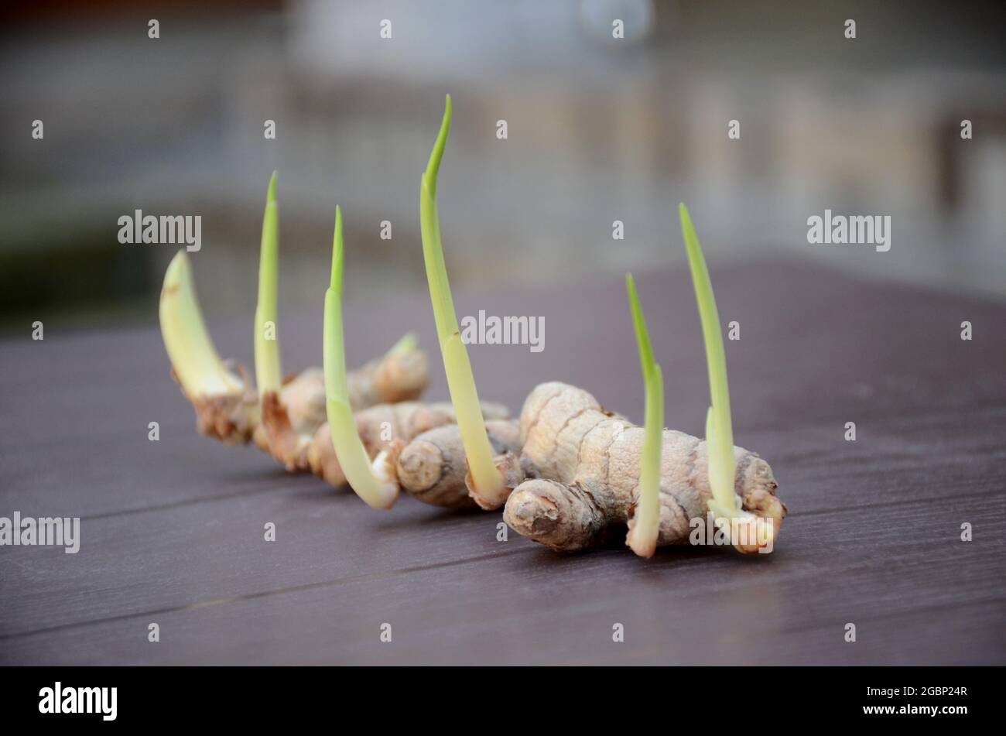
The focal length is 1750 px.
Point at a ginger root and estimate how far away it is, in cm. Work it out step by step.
Location: (610, 477)
Opposite edges: (521, 459), (785, 504)
Size in the image = sqrt((785 - 521)**2 + (504 - 459)**2) = 268 px
Actual size ~ 4.9 cm
Distance from the camera = focal length * actual size / size in the image = 1750 * 4.9 / 268 = 32.0 cm
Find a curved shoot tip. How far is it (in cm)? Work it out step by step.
Location: (717, 375)
Opposite edges: (681, 203), (730, 514)
Size in the image = sqrt((730 - 681)**2 + (514 - 203)**2) = 315 px
Actual size ~ 5.4 cm
Distance from the camera = focal length * actual size / size in the image = 1750 * 5.4 / 315 = 30.0 cm
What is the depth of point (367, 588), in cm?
31.3
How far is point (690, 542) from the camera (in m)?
0.317
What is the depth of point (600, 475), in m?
0.322
